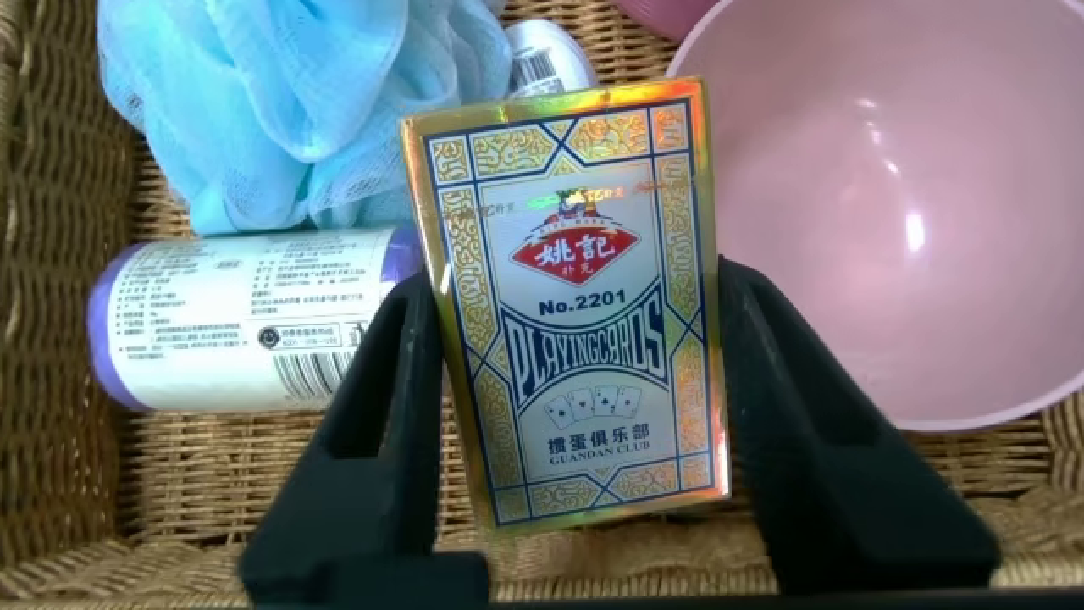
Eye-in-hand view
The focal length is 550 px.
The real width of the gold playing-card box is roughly 0.06 meters.
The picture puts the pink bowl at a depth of 0.21 meters.
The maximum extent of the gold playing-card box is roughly 0.09 meters.
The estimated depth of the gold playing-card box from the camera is 0.11 meters.
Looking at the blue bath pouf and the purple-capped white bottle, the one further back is the purple-capped white bottle.
